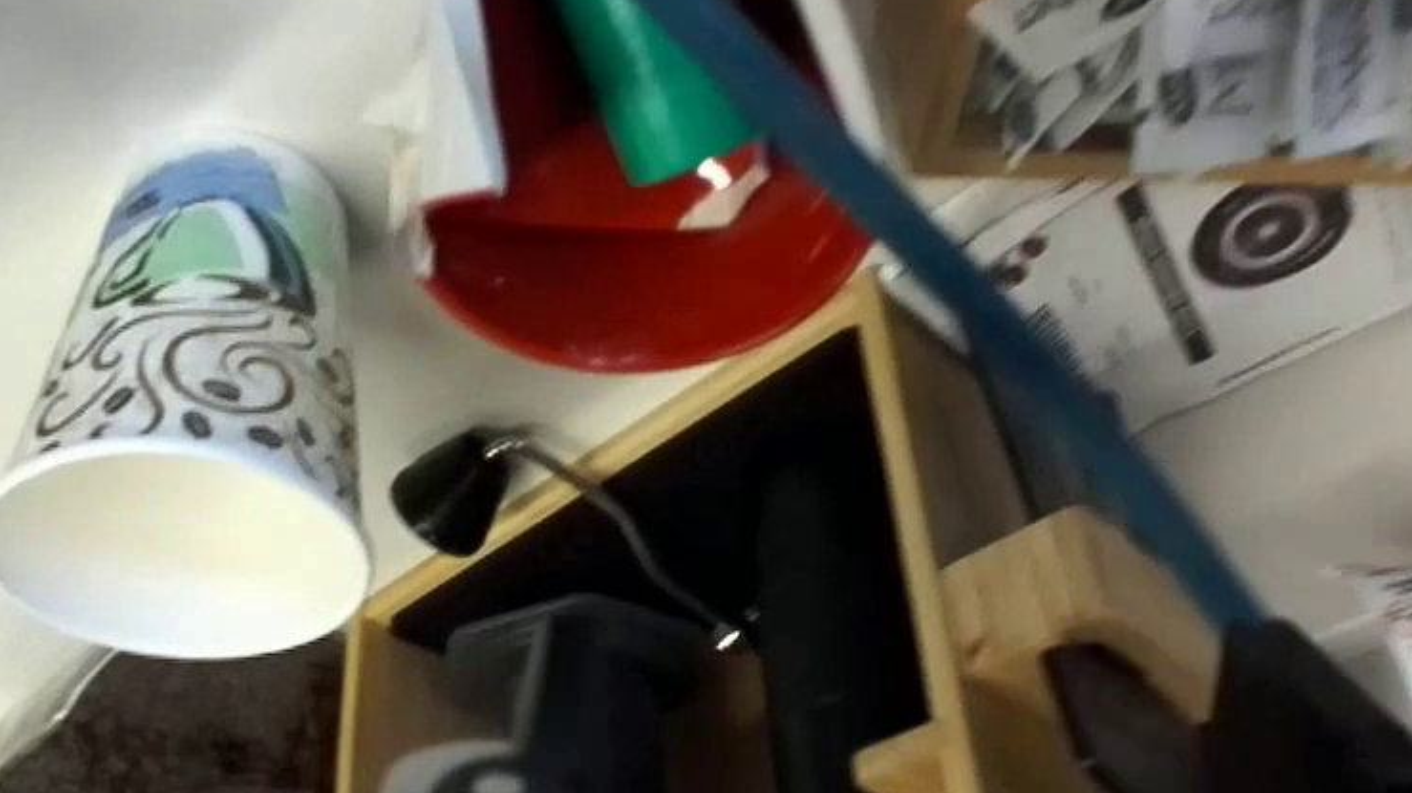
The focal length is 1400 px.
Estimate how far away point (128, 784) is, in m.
0.488
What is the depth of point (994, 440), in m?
0.409
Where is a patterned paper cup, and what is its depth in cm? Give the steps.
Pixel: (167, 516)
Opposite edges: (145, 176), (180, 656)
Size in the image = sqrt((180 - 145)^2 + (656 - 176)^2) = 481 px
Physical size: about 12.2 cm
Distance = focal length * physical size / size in the image = 1400 * 12.2 / 481 = 35.5 cm
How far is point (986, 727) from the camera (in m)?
0.342
